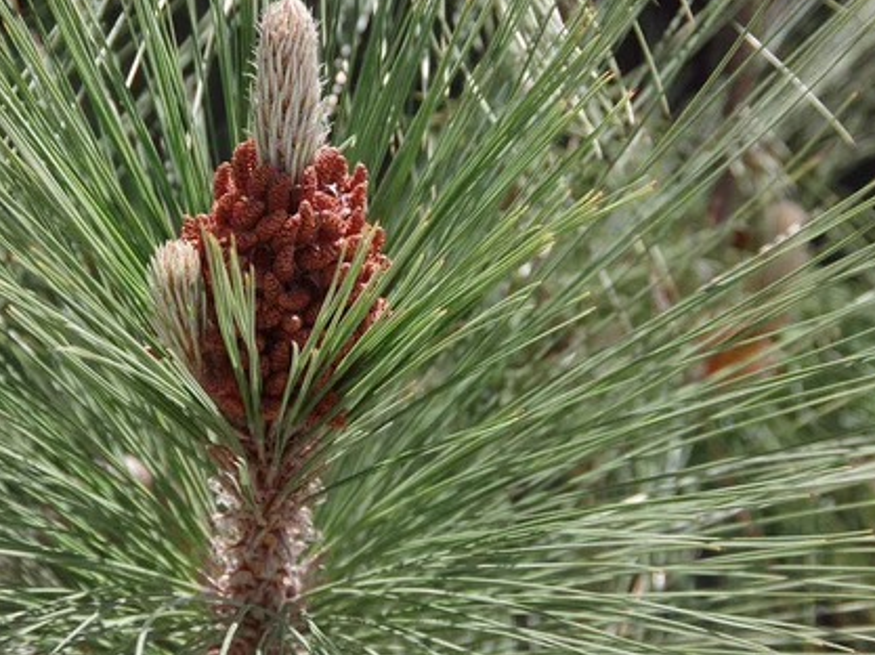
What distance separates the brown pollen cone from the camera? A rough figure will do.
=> 536 mm.
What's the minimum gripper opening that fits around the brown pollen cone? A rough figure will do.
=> 50 mm.
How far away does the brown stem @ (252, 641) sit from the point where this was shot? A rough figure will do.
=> 619 mm.
